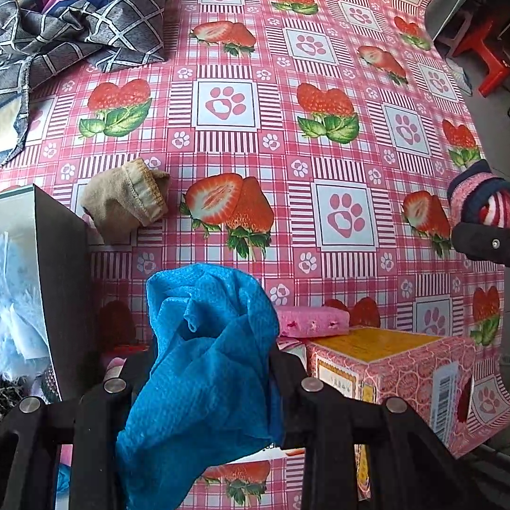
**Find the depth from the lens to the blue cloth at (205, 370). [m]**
roughly 0.067 meters

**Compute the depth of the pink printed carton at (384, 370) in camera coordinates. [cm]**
roughly 11.1 centimeters

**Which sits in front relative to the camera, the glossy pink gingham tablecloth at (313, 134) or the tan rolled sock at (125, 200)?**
the tan rolled sock

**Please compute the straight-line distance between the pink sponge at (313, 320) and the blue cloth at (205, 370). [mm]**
roughly 166 millimeters

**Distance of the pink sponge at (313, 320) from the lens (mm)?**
roughly 211 millimeters

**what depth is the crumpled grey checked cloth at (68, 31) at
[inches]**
roughly 9.5 inches

